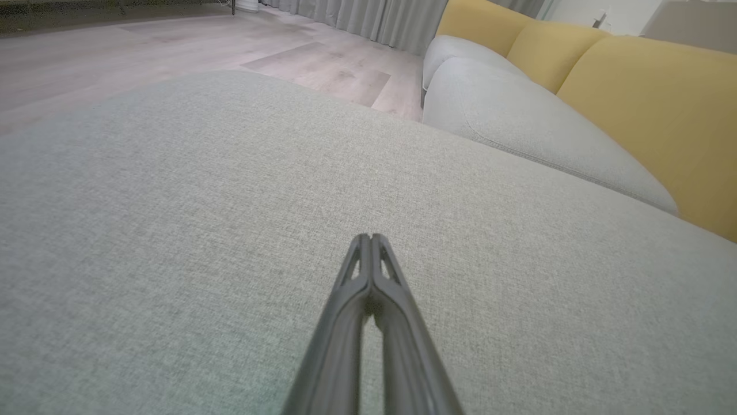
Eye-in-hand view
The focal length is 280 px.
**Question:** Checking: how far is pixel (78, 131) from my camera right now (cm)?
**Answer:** ~20.9 cm

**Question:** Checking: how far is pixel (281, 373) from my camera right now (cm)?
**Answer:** ~12.6 cm

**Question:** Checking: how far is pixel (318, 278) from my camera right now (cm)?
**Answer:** ~16.1 cm

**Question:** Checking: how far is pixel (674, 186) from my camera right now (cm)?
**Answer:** ~67.8 cm

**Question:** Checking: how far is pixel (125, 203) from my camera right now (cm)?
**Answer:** ~16.7 cm

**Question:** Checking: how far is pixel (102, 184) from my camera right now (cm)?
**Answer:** ~17.4 cm

